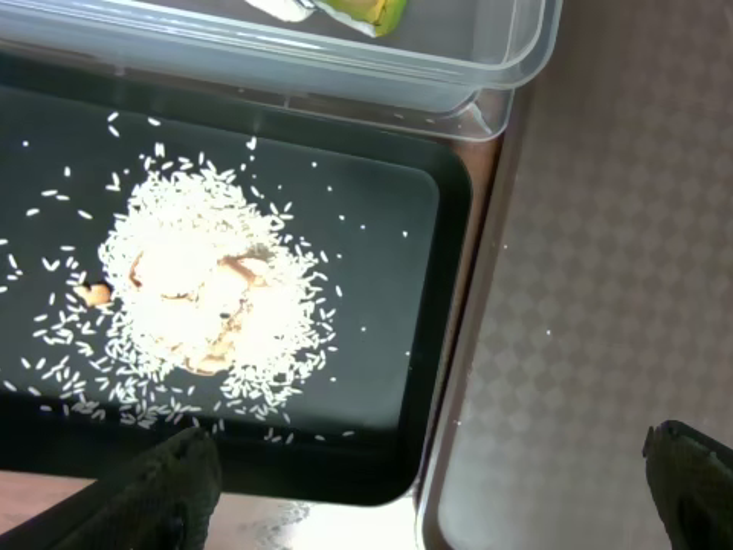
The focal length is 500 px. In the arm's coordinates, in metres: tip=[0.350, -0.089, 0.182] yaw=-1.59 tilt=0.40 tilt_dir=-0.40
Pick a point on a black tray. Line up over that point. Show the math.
Black tray: pixel (16, 100)
Where the gripper would land: (375, 308)
Gap right in the image ≈ -0.179 m
Gap up in the image ≈ 0.108 m
Image right, in the arm's axes = (cos(yaw), sin(yaw)) = (cos(-1.59), sin(-1.59)) = (-0.019, -1.000)
Image up, in the arm's axes = (-sin(yaw), cos(yaw)) = (1.000, -0.019)
Move = gap right × image right + gap up × image up = -0.179 × (-0.019, -1.000) + 0.108 × (1.000, -0.019) = (0.111, 0.177) m
New position = tip + move = (0.350, -0.089) + (0.111, 0.177) = (0.461, 0.088) m
Distance to move = √(0.111² + 0.177²) = 0.209 m
Already lined up (within 0.02 m)? 0.209 ≥ 0.02, so no
